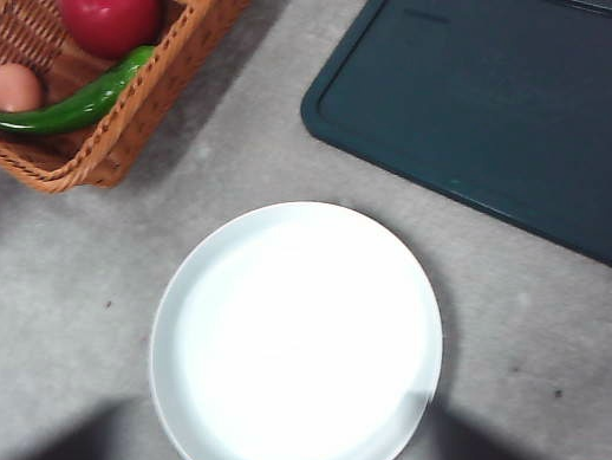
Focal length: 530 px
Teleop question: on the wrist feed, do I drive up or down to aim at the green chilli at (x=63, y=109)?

In the picture, up.

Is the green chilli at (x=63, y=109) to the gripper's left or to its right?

It's left for the green chilli at (x=63, y=109).

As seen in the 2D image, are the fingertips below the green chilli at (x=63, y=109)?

Yes.

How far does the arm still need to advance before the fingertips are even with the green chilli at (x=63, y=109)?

0.337 m ahead.

